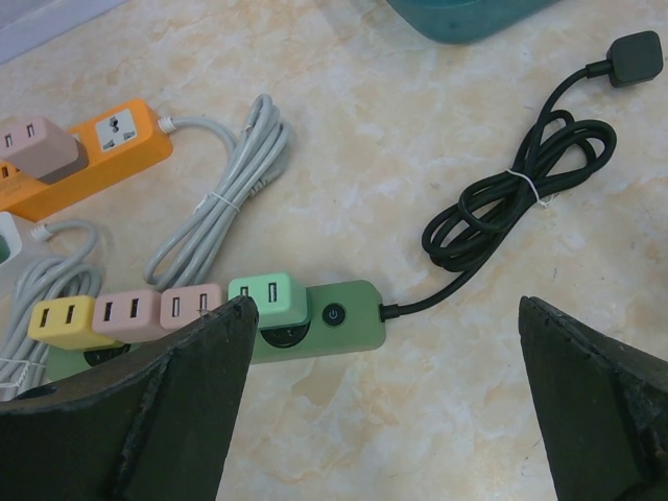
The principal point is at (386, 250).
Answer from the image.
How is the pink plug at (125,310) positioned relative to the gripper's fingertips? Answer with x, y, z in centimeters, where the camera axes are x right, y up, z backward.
(-16.2, -1.8, -13.0)
